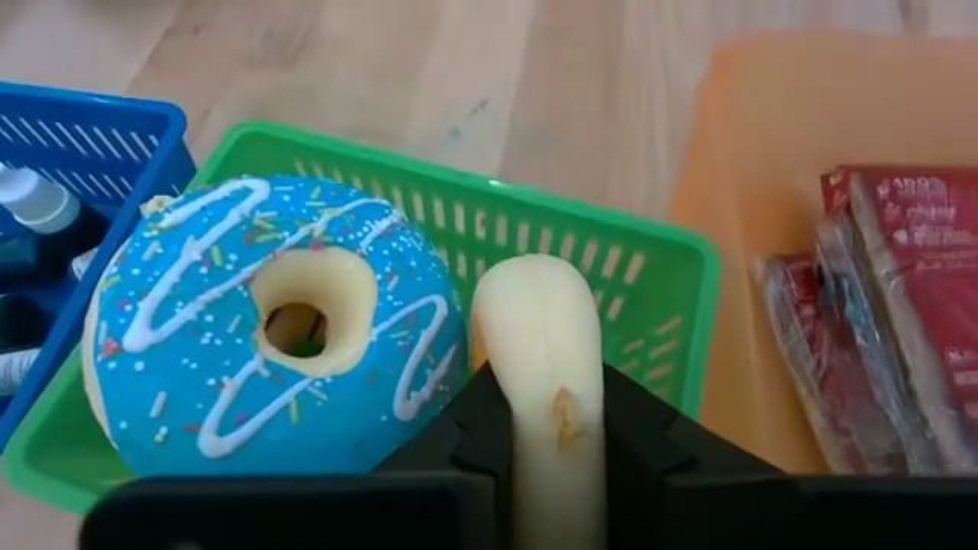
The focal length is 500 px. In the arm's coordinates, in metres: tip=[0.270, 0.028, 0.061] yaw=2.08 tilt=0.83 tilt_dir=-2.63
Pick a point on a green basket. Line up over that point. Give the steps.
Green basket: pixel (650, 283)
Where the gripper would land: (538, 366)
Offset right in the picture ≈ 0.037 m
Offset up in the picture ≈ 0.033 m
Picture right, in the arm's axes = (cos(yaw), sin(yaw)) = (cos(2.08), sin(2.08)) = (-0.487, 0.873)
Picture up, in the arm's axes = (-sin(yaw), cos(yaw)) = (-0.873, -0.487)
Move = offset right × picture right + offset up × picture up = 0.037 × (-0.487, 0.873) + 0.033 × (-0.873, -0.487) = (-0.047, 0.016) m
Target = tip + move = (0.270, 0.028) + (-0.047, 0.016) = (0.223, 0.044) m
Distance to move = √((-0.047)² + 0.016²) = 0.050 m
Already lined up (within 0.02 m)? 0.050 ≥ 0.02, so no
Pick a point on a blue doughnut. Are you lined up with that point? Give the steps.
Blue doughnut: pixel (268, 330)
Where the gripper would land: (538, 366)
Offset right in the picture ≈ -0.060 m
Offset up in the picture ≈ 0.007 m
Picture right, in the arm's axes = (cos(yaw), sin(yaw)) = (cos(2.08), sin(2.08)) = (-0.487, 0.873)
Picture up, in the arm's axes = (-sin(yaw), cos(yaw)) = (-0.873, -0.487)
Move = offset right × picture right + offset up × picture up = -0.060 × (-0.487, 0.873) + 0.007 × (-0.873, -0.487) = (0.023, -0.056) m
Target = tip + move = (0.270, 0.028) + (0.023, -0.056) = (0.293, -0.028) m
Distance to move = √(0.023² + (-0.056)²) = 0.061 m
Lined up (within 0.02 m)? 0.061 ≥ 0.02, so no
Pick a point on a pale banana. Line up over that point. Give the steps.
Pale banana: pixel (537, 401)
Where the gripper would land: (538, 366)
Offset right in the picture ≈ -0.003 m
Offset up in the picture ≈ -0.016 m
Picture right, in the arm's axes = (cos(yaw), sin(yaw)) = (cos(2.08), sin(2.08)) = (-0.487, 0.873)
Picture up, in the arm's axes = (-sin(yaw), cos(yaw)) = (-0.873, -0.487)
Move = offset right × picture right + offset up × picture up = -0.003 × (-0.487, 0.873) + (-0.016) × (-0.873, -0.487) = (0.015, 0.005) m
Target = tip + move = (0.270, 0.028) + (0.015, 0.005) = (0.285, 0.033) m
Distance to move = √(0.015² + 0.005²) = 0.016 m
Already lined up (within 0.02 m)? 0.016 < 0.02, so yes
